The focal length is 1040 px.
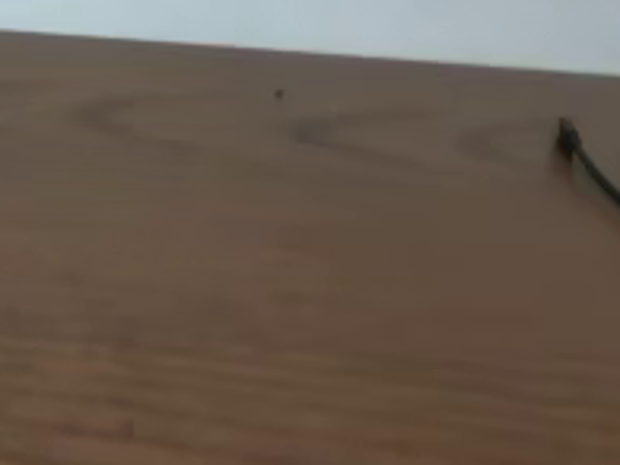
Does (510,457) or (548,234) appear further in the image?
(548,234)

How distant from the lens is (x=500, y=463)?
0.371 metres

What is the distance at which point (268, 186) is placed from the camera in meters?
0.498

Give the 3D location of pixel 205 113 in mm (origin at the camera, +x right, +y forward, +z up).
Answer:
(-56, 546, 63)

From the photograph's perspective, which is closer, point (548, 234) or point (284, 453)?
point (284, 453)

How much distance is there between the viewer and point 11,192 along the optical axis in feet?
1.455

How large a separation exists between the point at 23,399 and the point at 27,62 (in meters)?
0.274

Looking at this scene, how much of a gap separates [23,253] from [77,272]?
0.95 inches

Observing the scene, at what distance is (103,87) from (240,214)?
13.2cm

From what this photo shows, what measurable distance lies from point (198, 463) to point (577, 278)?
0.214 m

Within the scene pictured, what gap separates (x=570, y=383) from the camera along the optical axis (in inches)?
16.48

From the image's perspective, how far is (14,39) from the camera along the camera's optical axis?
0.579 metres

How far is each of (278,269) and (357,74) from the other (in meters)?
0.222

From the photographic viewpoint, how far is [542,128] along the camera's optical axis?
0.610 meters

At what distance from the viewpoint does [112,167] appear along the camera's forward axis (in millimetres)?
482

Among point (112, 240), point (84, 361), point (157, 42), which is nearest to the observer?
point (84, 361)

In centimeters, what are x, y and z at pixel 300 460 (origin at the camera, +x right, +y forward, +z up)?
(-0.5, 34.7, -7.4)

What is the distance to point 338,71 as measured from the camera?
0.629 m

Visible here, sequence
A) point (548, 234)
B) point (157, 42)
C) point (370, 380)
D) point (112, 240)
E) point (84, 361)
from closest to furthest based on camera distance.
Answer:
point (84, 361) < point (370, 380) < point (112, 240) < point (548, 234) < point (157, 42)

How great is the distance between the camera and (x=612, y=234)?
526 millimetres

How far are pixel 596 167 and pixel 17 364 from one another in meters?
0.343

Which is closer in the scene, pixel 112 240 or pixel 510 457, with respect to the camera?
pixel 510 457

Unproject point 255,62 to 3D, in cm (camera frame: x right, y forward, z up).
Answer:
(-3.4, 61.6, 10.0)
